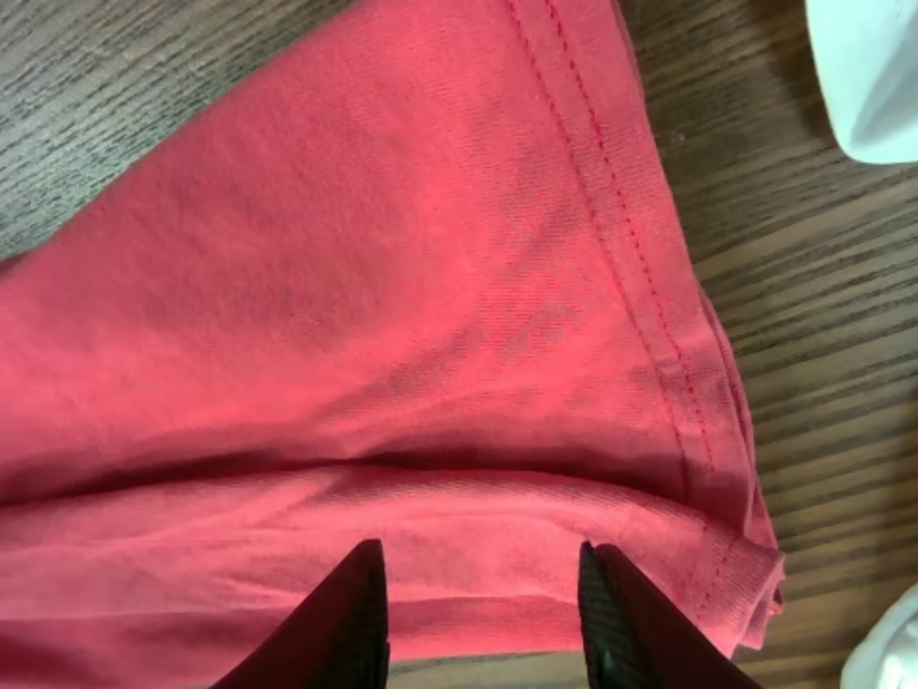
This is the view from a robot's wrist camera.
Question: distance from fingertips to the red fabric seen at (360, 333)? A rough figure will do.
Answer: The gap is 7 cm.

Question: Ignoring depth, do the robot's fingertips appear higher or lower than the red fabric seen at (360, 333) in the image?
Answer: The robot's fingertips are lower in the image.

